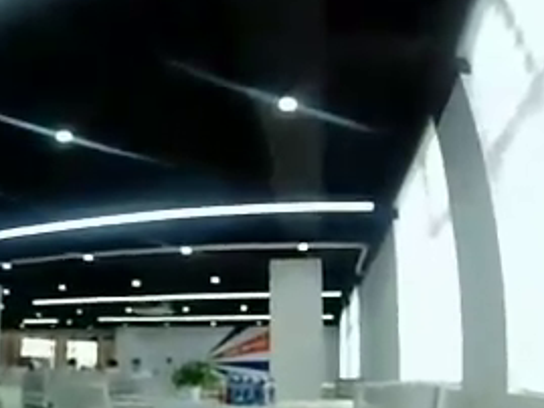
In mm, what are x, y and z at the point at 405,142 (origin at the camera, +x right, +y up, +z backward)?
(1149, 579, -3591)

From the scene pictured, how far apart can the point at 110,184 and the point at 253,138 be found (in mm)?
1364

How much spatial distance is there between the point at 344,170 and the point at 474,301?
6.336 ft

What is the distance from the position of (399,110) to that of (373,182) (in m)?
1.062

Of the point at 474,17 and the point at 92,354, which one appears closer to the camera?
the point at 474,17

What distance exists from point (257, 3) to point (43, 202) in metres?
2.768

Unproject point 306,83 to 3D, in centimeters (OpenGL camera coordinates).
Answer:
(25.6, 86.3, -296.2)

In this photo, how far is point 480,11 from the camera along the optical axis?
204.5 cm

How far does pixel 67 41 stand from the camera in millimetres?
2304

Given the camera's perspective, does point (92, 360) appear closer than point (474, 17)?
No

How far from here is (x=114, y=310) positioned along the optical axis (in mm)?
4547

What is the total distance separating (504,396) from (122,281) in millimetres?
4215

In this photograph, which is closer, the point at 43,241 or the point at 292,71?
the point at 292,71

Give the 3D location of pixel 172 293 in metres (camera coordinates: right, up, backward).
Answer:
(-1.134, -1.020, -4.740)

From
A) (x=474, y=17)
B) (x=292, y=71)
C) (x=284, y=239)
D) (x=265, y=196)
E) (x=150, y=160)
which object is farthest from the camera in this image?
(x=284, y=239)

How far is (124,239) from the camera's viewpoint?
4.537 meters

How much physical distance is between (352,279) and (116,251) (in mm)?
2996

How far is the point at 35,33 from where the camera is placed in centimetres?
217.5

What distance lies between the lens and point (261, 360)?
178.67 inches

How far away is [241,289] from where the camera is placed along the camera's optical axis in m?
4.961

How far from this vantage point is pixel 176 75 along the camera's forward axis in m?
2.756

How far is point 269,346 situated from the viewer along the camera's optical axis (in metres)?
4.639

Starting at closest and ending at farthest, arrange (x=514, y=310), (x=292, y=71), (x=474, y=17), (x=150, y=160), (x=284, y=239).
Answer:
(x=514, y=310), (x=474, y=17), (x=292, y=71), (x=150, y=160), (x=284, y=239)
